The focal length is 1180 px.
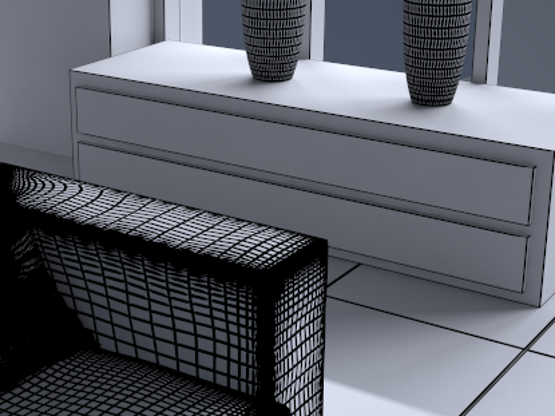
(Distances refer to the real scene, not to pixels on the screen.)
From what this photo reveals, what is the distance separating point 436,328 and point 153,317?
3.73ft

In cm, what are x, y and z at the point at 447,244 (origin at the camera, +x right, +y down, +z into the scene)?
(47, 10, 339)

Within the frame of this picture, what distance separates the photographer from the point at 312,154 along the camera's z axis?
11.6 feet

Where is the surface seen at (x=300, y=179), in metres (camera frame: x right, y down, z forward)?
(0.07, -0.09, 3.61)

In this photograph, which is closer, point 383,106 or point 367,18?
point 383,106

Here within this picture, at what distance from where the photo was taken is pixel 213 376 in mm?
2234

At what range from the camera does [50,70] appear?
444 centimetres

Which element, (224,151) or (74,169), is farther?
(74,169)

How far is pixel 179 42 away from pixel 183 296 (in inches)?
92.0

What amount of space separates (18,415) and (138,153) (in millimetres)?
1878

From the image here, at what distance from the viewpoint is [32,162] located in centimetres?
445

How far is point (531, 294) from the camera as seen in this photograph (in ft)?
10.9

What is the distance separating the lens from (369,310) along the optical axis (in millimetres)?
3278

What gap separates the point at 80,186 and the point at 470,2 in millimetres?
1458

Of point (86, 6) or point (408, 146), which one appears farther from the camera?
point (86, 6)

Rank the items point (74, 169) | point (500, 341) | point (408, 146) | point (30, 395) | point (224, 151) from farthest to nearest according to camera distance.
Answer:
1. point (74, 169)
2. point (224, 151)
3. point (408, 146)
4. point (500, 341)
5. point (30, 395)

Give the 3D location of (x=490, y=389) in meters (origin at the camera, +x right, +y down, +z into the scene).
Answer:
(0.50, 0.43, 2.88)

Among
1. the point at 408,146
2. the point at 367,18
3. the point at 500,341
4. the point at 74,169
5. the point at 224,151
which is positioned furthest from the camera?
the point at 367,18

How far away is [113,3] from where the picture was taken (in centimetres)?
422

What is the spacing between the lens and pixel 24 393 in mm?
2203

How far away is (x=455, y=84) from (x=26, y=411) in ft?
6.16

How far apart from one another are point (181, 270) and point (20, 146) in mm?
2617

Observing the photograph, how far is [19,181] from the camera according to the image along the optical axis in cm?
257
